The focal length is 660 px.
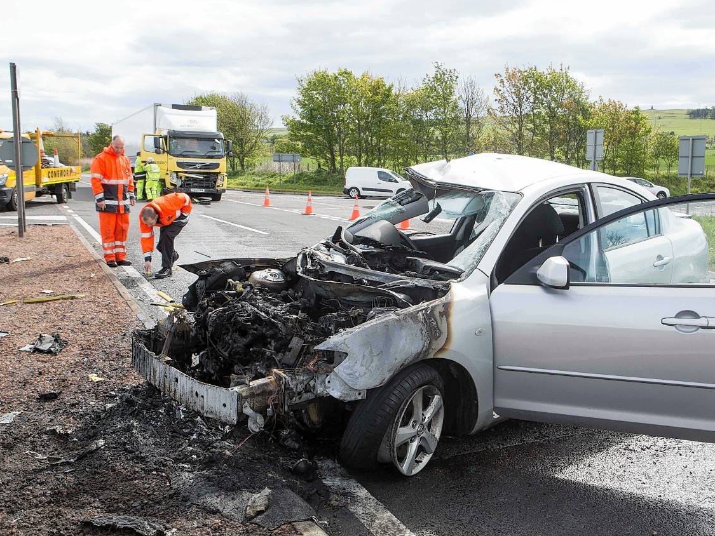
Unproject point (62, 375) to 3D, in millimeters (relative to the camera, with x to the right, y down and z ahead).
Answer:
(-2207, 809, 5084)

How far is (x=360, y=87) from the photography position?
4999cm

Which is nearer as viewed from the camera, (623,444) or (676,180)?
(623,444)

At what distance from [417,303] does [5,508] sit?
226 cm

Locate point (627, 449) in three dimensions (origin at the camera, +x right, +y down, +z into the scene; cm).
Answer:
(172, 116, 411)

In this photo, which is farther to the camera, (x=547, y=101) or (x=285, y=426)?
(x=547, y=101)

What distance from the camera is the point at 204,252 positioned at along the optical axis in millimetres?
12204

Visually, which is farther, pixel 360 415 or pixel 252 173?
pixel 252 173

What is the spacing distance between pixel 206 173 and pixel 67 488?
24.4 meters

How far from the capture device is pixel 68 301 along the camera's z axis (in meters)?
7.66

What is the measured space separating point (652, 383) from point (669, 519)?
687mm

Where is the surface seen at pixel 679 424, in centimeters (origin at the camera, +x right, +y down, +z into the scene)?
(172, 84, 343)

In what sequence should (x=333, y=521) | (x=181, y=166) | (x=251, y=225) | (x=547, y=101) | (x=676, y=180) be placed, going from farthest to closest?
(x=676, y=180), (x=547, y=101), (x=181, y=166), (x=251, y=225), (x=333, y=521)

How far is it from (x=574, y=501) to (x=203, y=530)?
190 cm

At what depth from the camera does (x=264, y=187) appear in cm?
4695

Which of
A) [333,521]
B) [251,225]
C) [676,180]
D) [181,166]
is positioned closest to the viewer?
[333,521]

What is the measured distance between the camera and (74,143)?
35538mm

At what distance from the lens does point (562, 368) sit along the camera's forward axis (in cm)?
354

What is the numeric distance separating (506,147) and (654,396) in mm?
41693

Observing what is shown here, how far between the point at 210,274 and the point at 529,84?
39.9m

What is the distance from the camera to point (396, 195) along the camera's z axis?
5.29 m

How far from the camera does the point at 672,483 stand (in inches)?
144

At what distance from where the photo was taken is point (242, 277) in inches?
195
